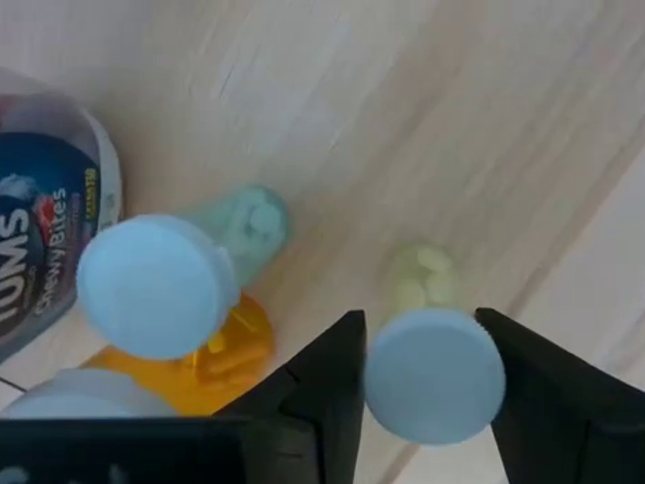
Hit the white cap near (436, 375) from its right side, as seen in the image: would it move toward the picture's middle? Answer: yes
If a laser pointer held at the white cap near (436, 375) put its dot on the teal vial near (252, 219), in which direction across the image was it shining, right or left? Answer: left
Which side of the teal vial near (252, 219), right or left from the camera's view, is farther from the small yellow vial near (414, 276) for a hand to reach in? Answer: left
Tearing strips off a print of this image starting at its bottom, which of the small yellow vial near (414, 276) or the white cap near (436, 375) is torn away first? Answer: the white cap
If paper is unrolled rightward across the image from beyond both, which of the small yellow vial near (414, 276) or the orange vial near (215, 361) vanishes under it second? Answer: the small yellow vial
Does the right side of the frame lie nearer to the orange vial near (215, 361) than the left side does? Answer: no
